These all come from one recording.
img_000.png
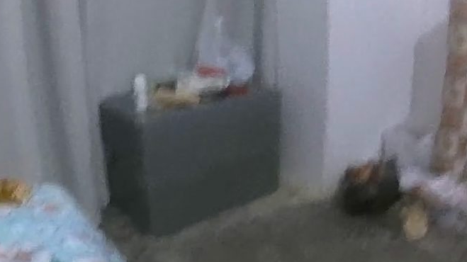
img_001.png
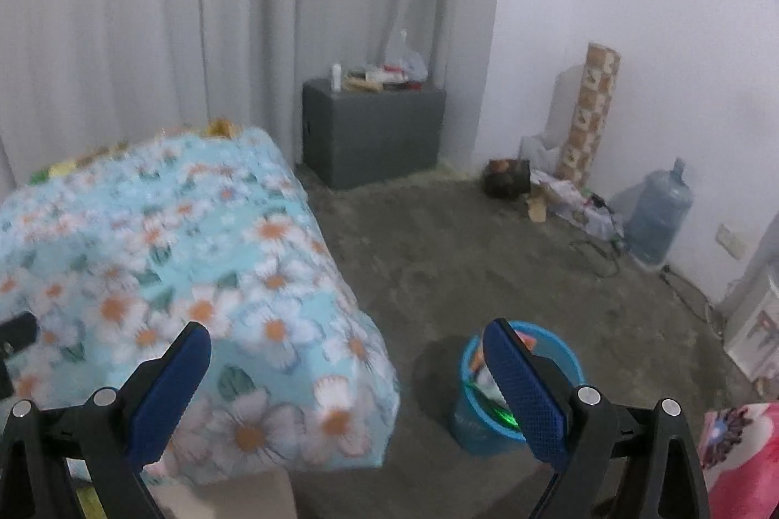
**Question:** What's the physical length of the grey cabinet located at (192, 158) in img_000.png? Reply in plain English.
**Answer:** Along its longest axis, the grey cabinet located at (192, 158) in img_000.png measures 0.57 metres.

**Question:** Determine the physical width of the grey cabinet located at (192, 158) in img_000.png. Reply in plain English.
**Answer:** The grey cabinet located at (192, 158) in img_000.png has a width of 0.36 metres.

